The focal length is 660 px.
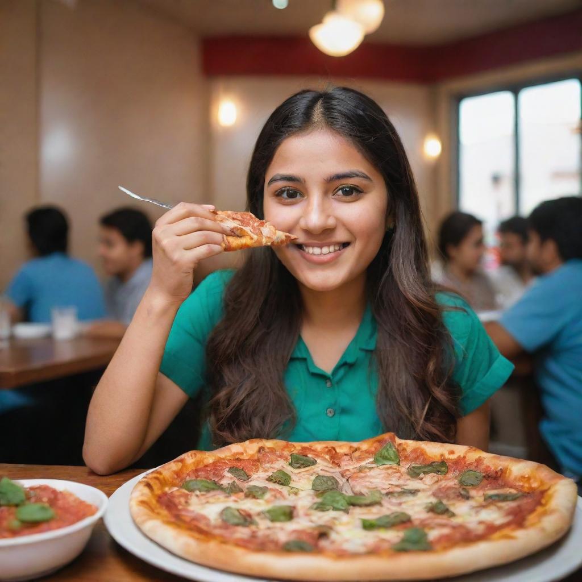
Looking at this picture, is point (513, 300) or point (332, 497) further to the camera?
point (513, 300)

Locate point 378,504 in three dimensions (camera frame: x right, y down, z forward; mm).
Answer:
(151, 371, 1140)

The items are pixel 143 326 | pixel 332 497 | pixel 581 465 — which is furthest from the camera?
pixel 581 465

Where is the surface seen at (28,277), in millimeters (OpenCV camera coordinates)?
(-1884, -96, 4715)

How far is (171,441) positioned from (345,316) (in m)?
0.73

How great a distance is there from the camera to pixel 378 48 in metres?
9.28

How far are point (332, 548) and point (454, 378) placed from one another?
0.95 m

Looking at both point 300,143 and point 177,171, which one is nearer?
point 300,143

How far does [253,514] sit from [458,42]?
9.37m

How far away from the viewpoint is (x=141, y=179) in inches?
315

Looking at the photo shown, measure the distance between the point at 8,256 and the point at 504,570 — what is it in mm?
6021

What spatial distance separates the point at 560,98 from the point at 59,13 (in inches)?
250

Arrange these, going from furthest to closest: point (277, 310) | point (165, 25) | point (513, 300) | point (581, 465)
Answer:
point (165, 25), point (513, 300), point (581, 465), point (277, 310)

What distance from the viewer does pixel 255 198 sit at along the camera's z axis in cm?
194

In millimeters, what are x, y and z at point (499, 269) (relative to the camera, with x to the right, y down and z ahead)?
(2426, -255, 7645)

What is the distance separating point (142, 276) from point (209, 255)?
3.14 m

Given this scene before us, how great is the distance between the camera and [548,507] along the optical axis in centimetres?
102

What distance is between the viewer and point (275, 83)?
9.30 metres

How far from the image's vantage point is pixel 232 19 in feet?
27.2

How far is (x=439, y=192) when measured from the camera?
9.94m

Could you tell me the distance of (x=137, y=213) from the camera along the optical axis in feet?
15.7

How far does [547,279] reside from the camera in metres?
3.02

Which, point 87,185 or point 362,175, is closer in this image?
point 362,175
